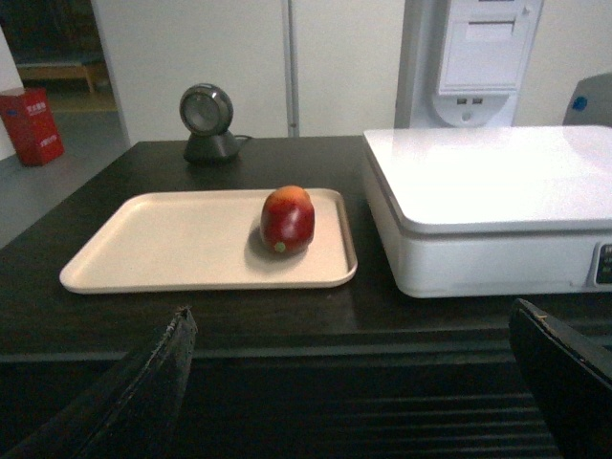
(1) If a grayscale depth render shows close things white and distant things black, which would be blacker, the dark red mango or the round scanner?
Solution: the round scanner
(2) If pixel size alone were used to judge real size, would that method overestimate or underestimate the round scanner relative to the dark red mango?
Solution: underestimate
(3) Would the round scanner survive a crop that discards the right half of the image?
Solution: yes
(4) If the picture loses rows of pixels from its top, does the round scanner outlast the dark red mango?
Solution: no
